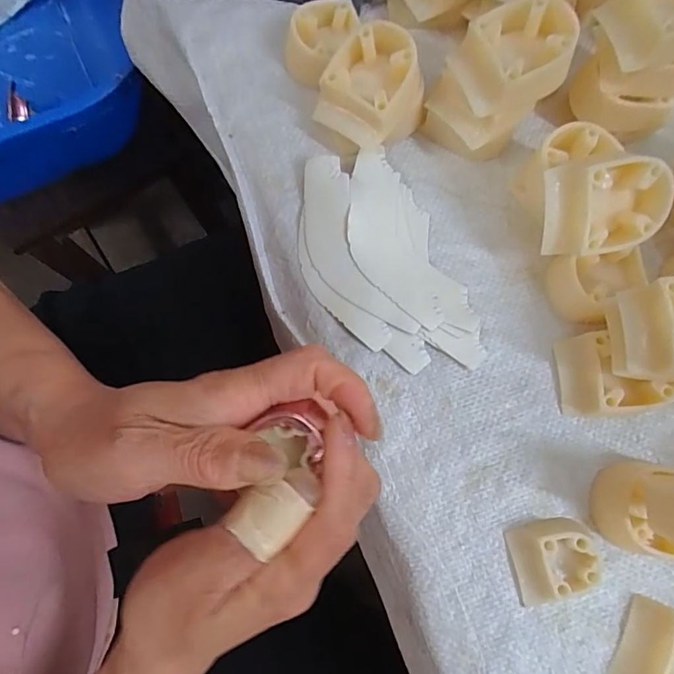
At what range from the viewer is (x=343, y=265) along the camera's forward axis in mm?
270

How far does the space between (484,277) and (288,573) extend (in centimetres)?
20.2

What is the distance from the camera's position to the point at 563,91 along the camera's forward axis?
31.0 cm

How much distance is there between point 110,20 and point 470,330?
0.614 meters

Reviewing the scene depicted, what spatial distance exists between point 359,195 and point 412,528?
0.624 feet

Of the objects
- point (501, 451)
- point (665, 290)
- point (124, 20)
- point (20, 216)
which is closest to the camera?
point (665, 290)

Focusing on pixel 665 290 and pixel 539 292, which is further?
pixel 539 292

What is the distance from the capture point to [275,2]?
316 mm

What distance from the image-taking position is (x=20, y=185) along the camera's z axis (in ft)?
1.678

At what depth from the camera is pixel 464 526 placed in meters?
0.242

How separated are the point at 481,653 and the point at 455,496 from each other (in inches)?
3.06

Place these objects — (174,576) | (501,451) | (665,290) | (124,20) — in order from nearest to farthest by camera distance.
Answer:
(174,576), (665,290), (501,451), (124,20)

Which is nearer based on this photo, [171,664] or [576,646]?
[171,664]

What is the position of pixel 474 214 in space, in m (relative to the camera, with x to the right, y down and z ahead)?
(0.086, -0.076, 0.291)

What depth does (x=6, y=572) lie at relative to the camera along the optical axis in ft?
0.695

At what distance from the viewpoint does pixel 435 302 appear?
267 mm

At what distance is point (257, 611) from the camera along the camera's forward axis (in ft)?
0.522

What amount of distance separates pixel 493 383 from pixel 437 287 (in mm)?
64

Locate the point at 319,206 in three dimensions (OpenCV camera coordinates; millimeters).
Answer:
(-10, -77, 277)

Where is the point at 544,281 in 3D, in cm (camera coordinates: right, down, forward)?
(12.4, -3.3, 27.6)

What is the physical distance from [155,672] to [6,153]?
17.14 inches

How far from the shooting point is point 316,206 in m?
0.278

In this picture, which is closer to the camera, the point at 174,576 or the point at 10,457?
the point at 174,576
